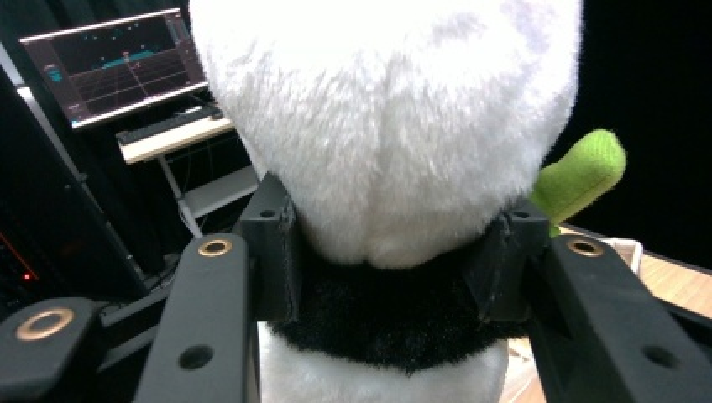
I need the depth offset of the spot at pixel (x=74, y=115) relative to the spot at pixel (x=691, y=183), please. (in cm) No need to be exact. Don't use digits. one hundred centimetres
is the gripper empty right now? No, it's holding something.
Does the plush near (x=387, y=168) appear deeper in the image than the spot at pixel (x=670, y=57)? nope
what depth is the spot at pixel (x=380, y=287) at
(in cm) No need to be exact. Don't use digits. nine centimetres
What depth would a depth sensor at the camera report for the spot at pixel (x=83, y=291)? (in cm) No need to be exact. Don't use digits. one hundred seventy-one centimetres
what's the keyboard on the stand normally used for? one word Typing
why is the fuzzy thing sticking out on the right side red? It's actually green, not red.
